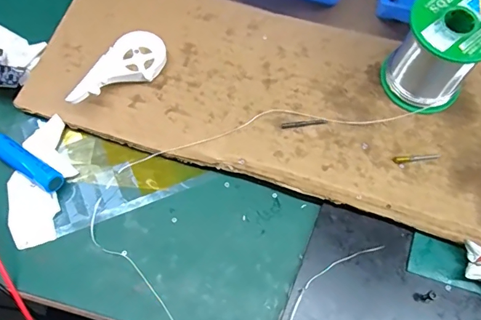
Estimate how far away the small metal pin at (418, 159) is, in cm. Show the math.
Edge pixels: (392, 161), (438, 158)
Physical span ≈ 3.8 cm
Span in the image = √((438 - 392)² + (161 - 158)²) = 46 px
Focal length ≈ 420 px
Distance from the camera = focal length · physical span / span in the image = 420 · 3.8 / 46 = 34.7 cm
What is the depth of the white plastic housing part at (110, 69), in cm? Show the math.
Edge pixels: (67, 95), (164, 67)
Physical span ≈ 8.6 cm
Span in the image = √((164 - 67)² + (95 - 67)²) = 101 px
Distance from the camera = focal length · physical span / span in the image = 420 · 8.6 / 101 = 35.8 cm
